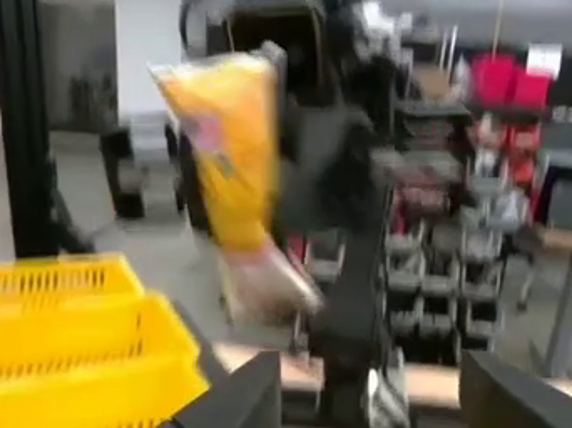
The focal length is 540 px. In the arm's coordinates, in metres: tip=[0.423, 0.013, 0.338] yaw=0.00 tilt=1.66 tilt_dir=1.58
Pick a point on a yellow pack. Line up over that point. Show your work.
Yellow pack: at (219, 87)
Going straight down, the gripper lands: below the image
Error right in the image ~ -0.048 m
Error up in the image ~ 0.091 m
Image right, in the arm's axes = (cos(yaw), sin(yaw)) = (cos(0.00), sin(0.00)) = (1.000, 0.000)
Image up, in the arm's axes = (-sin(yaw), cos(yaw)) = (0.000, 1.000)
Move = error right * image right + error up * image up = -0.048 * (1.000, 0.000) + 0.091 * (0.000, 1.000) = (-0.048, 0.091) m
New position = tip + move = (0.423, 0.013) + (-0.048, 0.091) = (0.375, 0.104) m
Length of the move = sqrt((-0.048)**2 + 0.091**2) = 0.103 m
Already lined up (within 0.02 m)? 0.103 >= 0.02, so no
